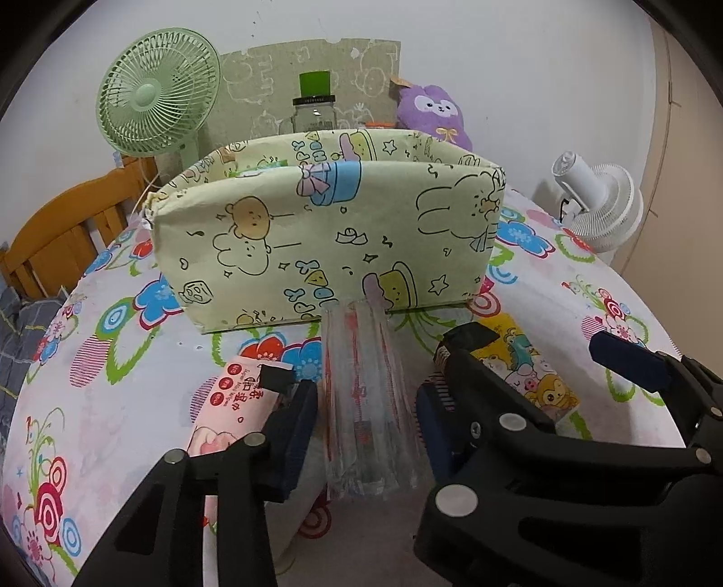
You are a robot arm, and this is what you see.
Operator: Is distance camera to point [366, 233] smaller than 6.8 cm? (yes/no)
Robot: no
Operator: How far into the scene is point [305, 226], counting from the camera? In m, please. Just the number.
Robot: 0.125
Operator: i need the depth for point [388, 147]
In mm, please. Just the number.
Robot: 226
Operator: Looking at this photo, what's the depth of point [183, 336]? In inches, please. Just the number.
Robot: 6.6
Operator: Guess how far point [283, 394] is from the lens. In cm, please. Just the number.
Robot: 13.1
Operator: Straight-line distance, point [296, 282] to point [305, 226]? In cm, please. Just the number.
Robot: 3.3
